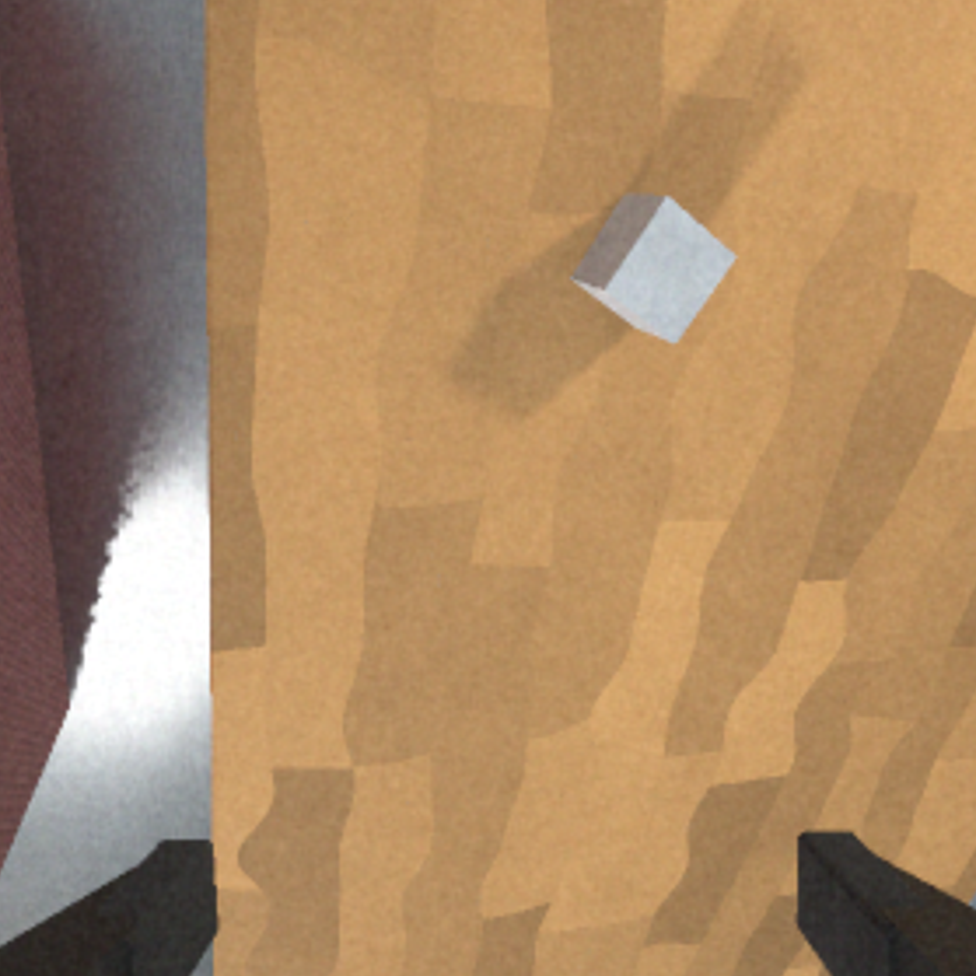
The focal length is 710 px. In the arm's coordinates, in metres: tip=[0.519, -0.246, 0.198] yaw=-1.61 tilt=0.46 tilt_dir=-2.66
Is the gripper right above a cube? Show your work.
Cube: pixel (652, 264)
Spot straight below the gripper: (374, 456)
Error right in the image ≈ 0.118 m
Error up in the image ≈ 0.085 m
Image right, in the arm's axes = (cos(yaw), sin(yaw)) = (cos(-1.61), sin(-1.61)) = (-0.039, -0.999)
Image up, in the arm's axes = (-sin(yaw), cos(yaw)) = (0.999, -0.039)
Move = error right * image right + error up * image up = 0.118 * (-0.039, -0.999) + 0.085 * (0.999, -0.039) = (0.080, -0.121) m
New position = tip + move = (0.519, -0.246) + (0.080, -0.121) = (0.599, -0.367) m
Distance to move = sqrt(0.080^2 + (-0.121)^2) = 0.145 m
Lined up (within 0.02 m)? 0.145 >= 0.02, so no
